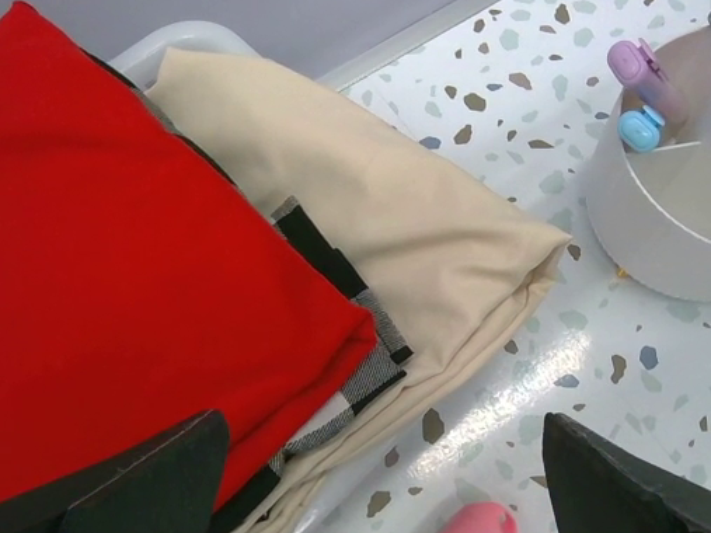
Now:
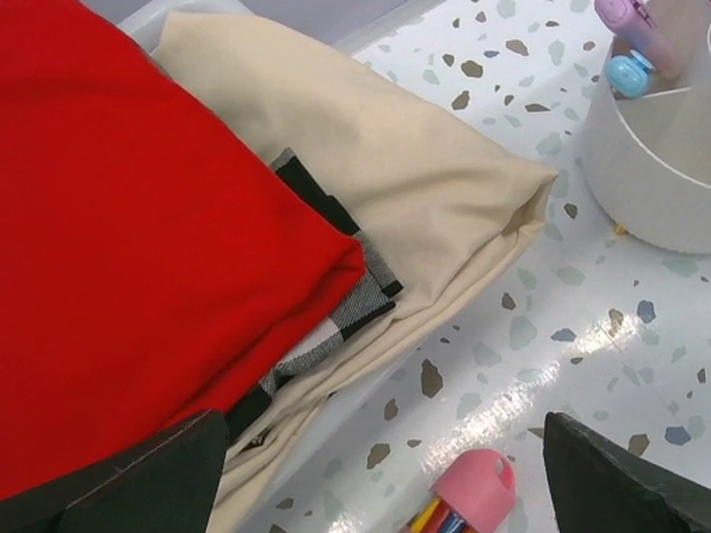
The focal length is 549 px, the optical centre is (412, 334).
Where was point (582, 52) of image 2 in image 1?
[586, 88]
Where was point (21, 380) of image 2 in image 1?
[15, 459]
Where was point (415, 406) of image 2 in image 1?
[416, 452]
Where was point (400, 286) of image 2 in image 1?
[410, 352]
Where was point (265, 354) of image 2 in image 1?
[274, 433]
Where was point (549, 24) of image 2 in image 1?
[552, 58]
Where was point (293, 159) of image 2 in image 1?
[297, 208]
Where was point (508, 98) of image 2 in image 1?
[511, 134]
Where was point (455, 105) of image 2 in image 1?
[457, 140]
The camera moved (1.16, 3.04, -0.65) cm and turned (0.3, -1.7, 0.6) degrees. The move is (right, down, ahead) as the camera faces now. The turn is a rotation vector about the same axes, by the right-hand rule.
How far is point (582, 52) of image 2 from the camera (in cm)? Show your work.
In image 1: (586, 88)
Lens distortion: small
Without the rotation = (586, 88) rotated by (-0.3, 1.7, -0.6) degrees = (601, 87)
Parallax in y = 87 − 52 = 35 px
Pixels from centre = 87 − 334 = -247 px
Depth = (focal length × move down − pixels from centre × move ahead) / parallax = (549 × 3.04 − (-247) × (-0.65)) / 35 = (1668.96 − 160.55) / 35 = 1508.41 / 35 = 43.1 cm
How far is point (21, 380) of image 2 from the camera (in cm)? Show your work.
In image 1: (15, 459)
Lens distortion: small
Without the rotation = (15, 459) rotated by (-0.3, 1.7, -0.6) degrees = (40, 463)
Parallax in y = 463 − 380 = 83 px
Pixels from centre = 463 − 334 = 129 px
Depth = (focal length × move down − pixels from centre × move ahead) / parallax = (549 × 3.04 − 129 × (-0.65)) / 83 = (1668.96 − (-83.85)) / 83 = 1752.81 / 83 = 21.1 cm
